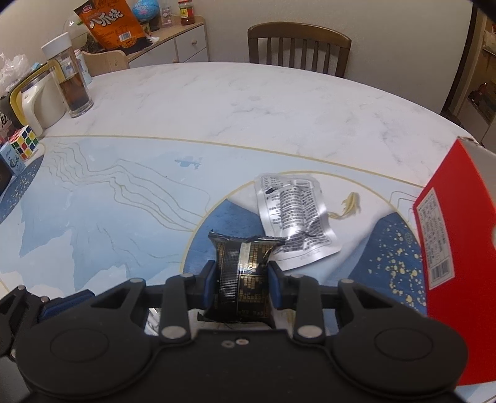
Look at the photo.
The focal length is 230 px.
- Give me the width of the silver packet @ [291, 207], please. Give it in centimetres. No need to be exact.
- 6 centimetres
